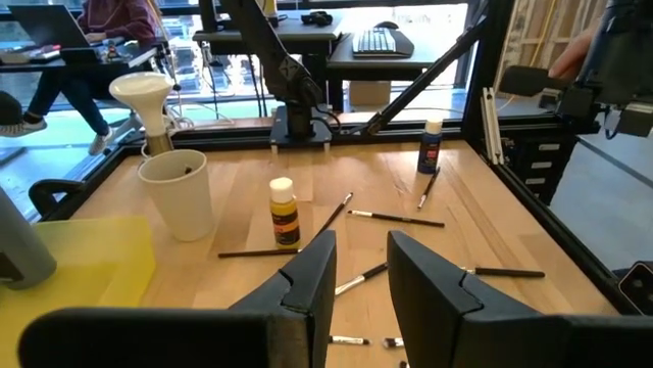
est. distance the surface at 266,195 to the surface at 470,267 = 0.327m.
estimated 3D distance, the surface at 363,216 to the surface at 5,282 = 0.456m.
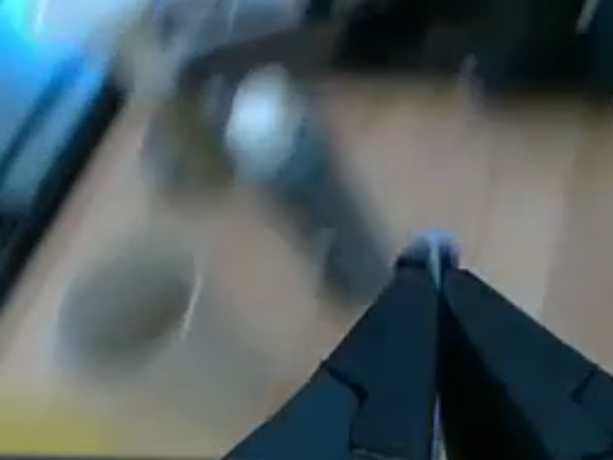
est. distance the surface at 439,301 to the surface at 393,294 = 0.006m.
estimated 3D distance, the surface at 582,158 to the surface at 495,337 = 0.428m.
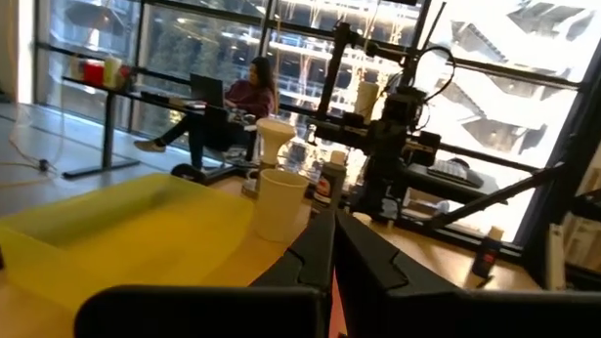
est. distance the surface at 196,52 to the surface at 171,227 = 3.814m.
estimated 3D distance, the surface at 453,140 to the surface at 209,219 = 3.308m.
